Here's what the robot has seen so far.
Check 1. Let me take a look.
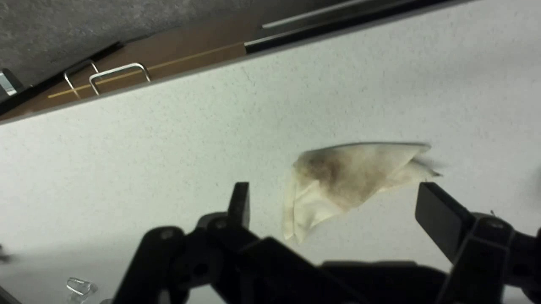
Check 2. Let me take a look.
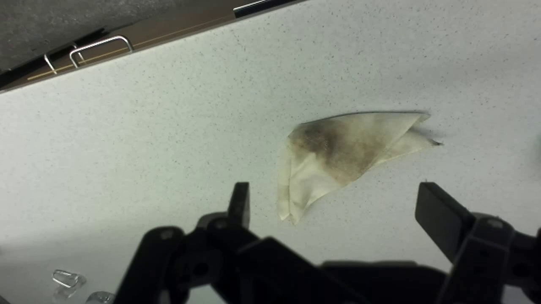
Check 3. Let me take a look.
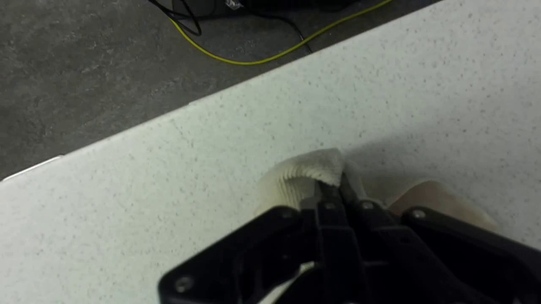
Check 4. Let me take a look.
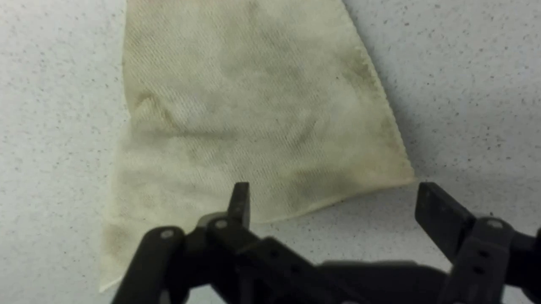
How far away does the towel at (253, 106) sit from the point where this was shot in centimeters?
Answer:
About 21.6cm from the camera.
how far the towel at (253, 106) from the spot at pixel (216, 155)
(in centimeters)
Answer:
My estimate is 4.7cm.
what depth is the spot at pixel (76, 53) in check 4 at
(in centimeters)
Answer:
About 20.6cm from the camera.
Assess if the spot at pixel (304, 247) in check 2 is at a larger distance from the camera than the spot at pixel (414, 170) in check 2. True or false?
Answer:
true
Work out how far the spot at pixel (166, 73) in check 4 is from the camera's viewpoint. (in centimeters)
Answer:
Roughly 20.8cm.
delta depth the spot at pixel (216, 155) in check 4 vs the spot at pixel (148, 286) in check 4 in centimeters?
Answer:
The spot at pixel (216, 155) in check 4 is farther by 14.4cm.
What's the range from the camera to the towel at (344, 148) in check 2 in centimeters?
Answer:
The camera is 40.6cm from the towel at (344, 148) in check 2.
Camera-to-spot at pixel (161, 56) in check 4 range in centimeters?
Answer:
The camera is 20.4cm from the spot at pixel (161, 56) in check 4.
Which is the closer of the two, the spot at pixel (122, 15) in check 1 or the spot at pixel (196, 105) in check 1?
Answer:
The spot at pixel (196, 105) in check 1, it seems.
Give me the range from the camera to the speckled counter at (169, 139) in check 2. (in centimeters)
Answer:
Approximately 45.2cm.
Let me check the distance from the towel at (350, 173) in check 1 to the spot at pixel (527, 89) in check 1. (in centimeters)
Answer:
It comes to 23.7cm.
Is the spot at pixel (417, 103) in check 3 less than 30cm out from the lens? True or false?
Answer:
true
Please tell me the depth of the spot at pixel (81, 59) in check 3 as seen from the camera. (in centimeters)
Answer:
Depth: 114.6cm.
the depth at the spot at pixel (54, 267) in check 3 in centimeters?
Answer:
Estimated at 28.4cm.
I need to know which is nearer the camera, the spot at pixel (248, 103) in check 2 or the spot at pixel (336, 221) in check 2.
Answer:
The spot at pixel (248, 103) in check 2 is nearer.
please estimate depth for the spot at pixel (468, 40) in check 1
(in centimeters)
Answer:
About 35.5cm.
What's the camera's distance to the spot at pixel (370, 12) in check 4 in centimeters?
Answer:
About 19.0cm from the camera.
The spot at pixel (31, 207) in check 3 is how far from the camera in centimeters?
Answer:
About 27.6cm.
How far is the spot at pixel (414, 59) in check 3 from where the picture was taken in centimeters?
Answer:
Roughly 23.5cm.
